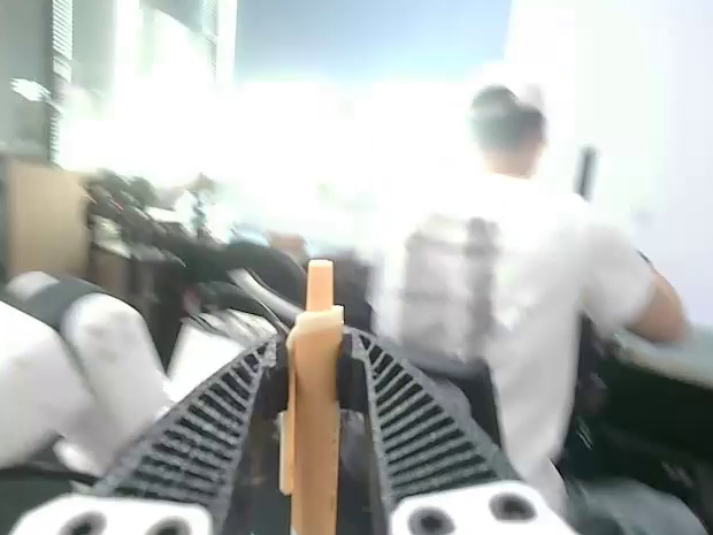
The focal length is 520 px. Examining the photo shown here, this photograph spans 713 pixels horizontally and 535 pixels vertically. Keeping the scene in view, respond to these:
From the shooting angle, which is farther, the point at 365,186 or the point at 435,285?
the point at 365,186

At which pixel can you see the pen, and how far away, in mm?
[316, 428], 133 mm

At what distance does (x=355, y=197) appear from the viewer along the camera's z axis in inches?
101.17

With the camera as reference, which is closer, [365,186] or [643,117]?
[643,117]

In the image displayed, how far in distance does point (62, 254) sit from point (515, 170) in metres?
1.881

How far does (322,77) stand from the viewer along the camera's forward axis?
2742 millimetres

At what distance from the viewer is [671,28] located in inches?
72.59

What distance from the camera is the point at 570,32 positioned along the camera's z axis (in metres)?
2.066

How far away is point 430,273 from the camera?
2.456ft

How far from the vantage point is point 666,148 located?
1.840m

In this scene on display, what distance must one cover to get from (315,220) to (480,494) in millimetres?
2572

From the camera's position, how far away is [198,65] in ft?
10.109

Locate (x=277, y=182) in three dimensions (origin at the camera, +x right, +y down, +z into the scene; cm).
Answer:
(-42.0, -45.4, 276.8)

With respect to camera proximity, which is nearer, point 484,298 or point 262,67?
point 484,298

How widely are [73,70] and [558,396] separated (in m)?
2.824

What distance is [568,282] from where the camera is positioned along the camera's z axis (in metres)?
0.694

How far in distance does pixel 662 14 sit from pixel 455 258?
1725 mm

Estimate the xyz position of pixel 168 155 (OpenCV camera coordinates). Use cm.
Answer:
(-108.6, -64.5, 299.6)
